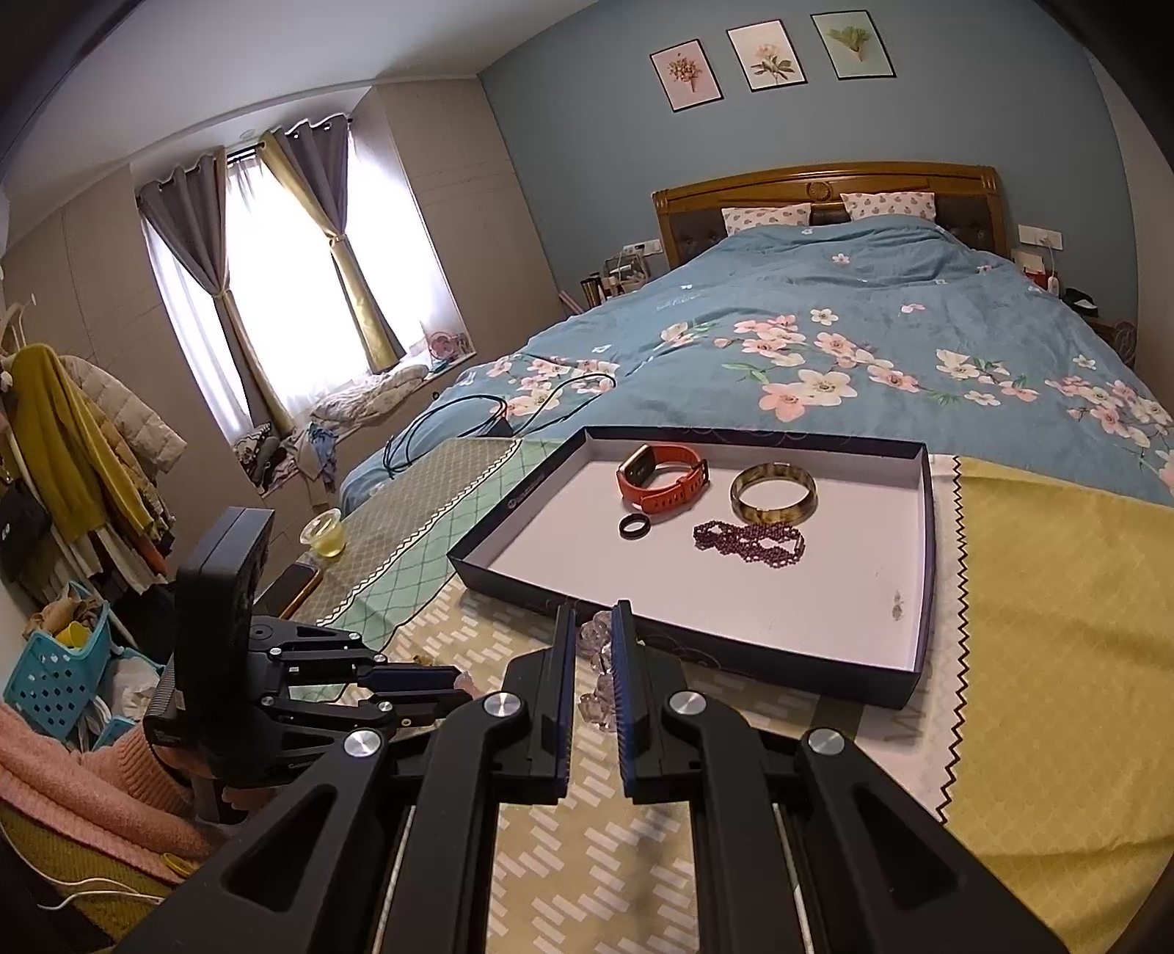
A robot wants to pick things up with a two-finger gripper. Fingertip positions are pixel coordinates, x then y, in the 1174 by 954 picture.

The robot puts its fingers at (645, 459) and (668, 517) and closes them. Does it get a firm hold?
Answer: Yes

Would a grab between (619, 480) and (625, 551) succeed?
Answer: No

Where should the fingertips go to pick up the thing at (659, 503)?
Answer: [[614, 483], [707, 499]]

